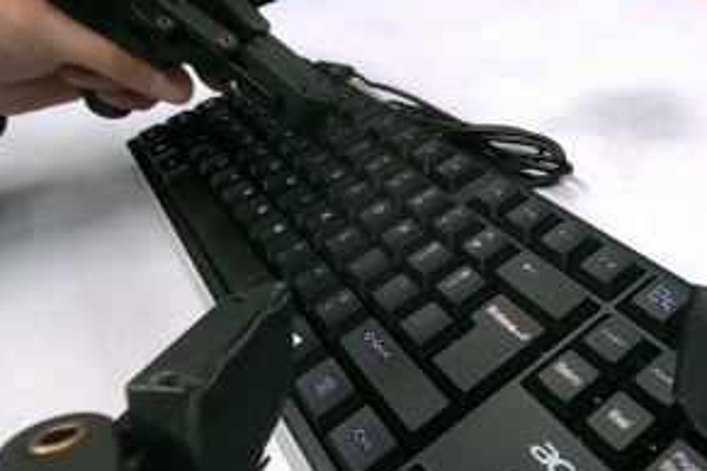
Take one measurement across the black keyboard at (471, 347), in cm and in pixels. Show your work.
Physical size ≈ 12.7 cm
Edge pixels: (299, 446), (636, 253)
Apparent size = √((636 - 299)² + (446 - 253)²) = 388 px
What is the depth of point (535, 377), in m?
0.156
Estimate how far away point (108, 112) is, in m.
0.281
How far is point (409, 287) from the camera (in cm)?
18.9
